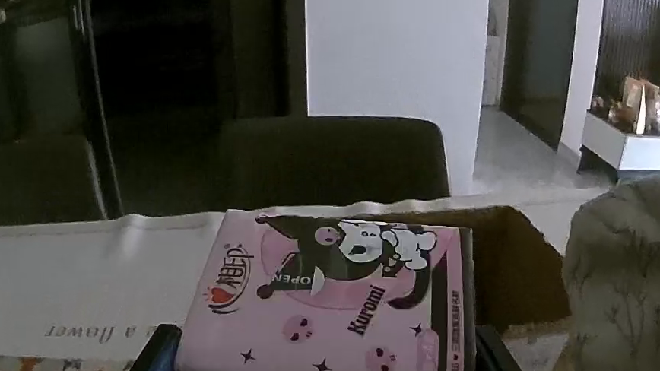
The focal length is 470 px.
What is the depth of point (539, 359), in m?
0.27
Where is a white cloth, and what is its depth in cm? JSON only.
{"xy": [640, 331], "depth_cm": 12.7}
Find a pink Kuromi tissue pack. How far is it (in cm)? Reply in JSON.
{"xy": [311, 313], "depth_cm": 10.7}
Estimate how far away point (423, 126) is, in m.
0.72
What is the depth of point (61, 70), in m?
1.41
